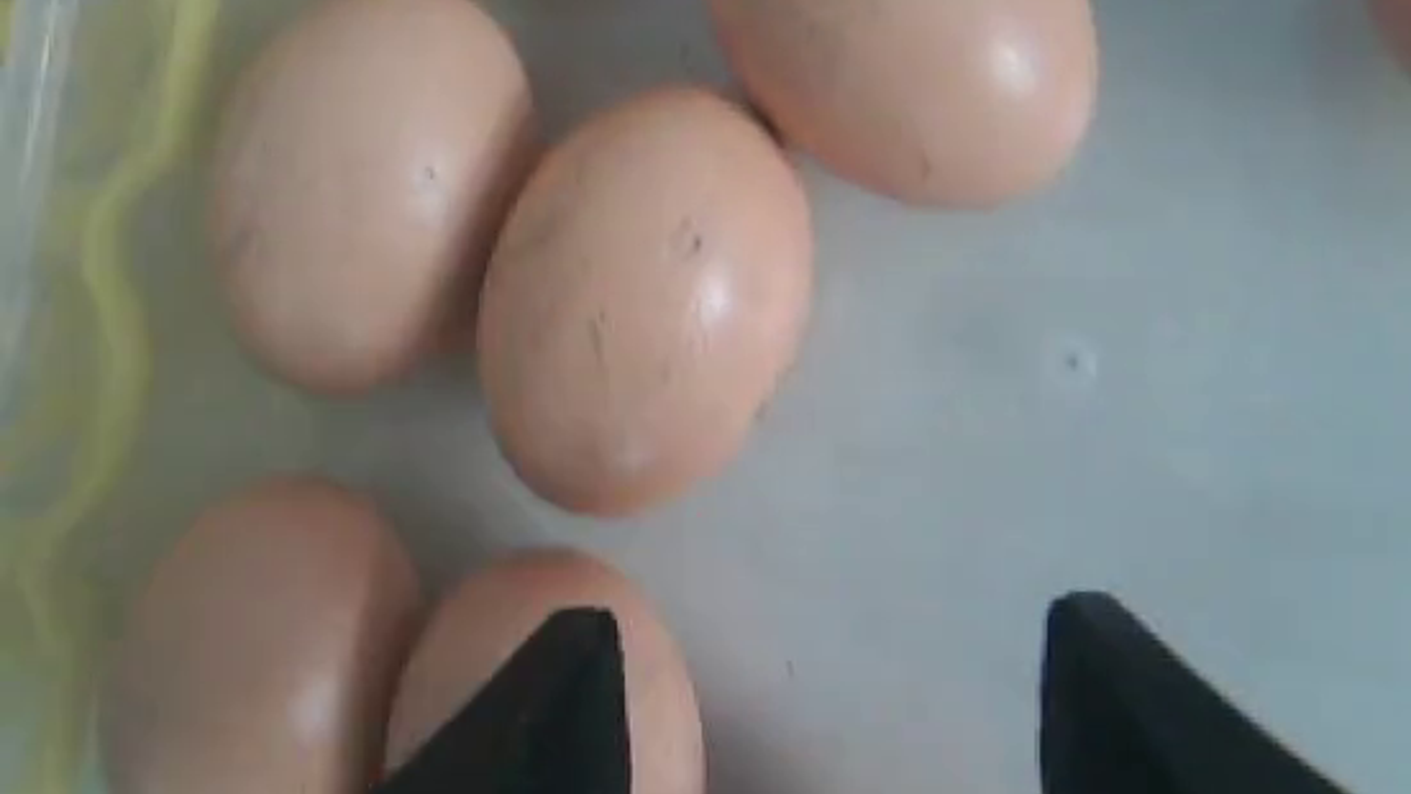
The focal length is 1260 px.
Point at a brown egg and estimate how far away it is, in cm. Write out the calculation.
Position in the image: (265, 644)
Endpoints: (115, 650), (385, 722)
Size in pixels = √((385 - 115)² + (722 - 650)²) = 279 px
Real size ≈ 3.9 cm
Depth = focal length × real size / size in pixels = 1260 × 3.9 / 279 = 17.6 cm
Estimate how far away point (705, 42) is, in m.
0.200
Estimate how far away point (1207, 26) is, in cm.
18.8
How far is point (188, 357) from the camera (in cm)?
19.1
